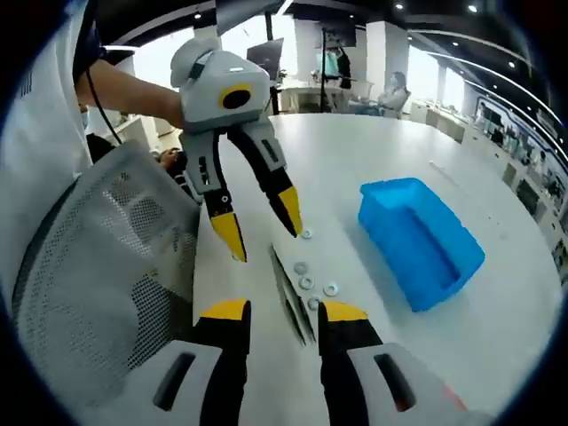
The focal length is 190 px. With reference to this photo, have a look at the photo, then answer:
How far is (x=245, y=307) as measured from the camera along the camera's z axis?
3.79 inches

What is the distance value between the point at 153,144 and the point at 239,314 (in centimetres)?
356.2

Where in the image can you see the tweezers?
(287, 288)

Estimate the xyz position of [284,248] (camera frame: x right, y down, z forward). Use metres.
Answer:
(-0.002, 0.036, 0.218)

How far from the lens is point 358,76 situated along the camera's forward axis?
117.66 inches

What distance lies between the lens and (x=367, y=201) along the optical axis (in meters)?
0.214

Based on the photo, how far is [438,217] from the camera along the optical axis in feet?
0.671

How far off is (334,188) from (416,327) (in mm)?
240

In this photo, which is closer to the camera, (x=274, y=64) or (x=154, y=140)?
(x=274, y=64)

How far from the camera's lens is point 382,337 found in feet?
0.445

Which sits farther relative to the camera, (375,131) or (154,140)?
(154,140)

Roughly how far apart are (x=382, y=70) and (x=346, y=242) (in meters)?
4.261

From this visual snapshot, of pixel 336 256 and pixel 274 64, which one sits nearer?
pixel 336 256

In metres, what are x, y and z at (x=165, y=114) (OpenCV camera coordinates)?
(-0.143, -0.122, 0.165)

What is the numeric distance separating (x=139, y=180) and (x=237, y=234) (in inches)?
6.39

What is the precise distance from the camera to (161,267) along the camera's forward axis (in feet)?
0.608

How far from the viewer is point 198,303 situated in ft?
0.541

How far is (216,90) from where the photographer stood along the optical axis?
10.8 cm
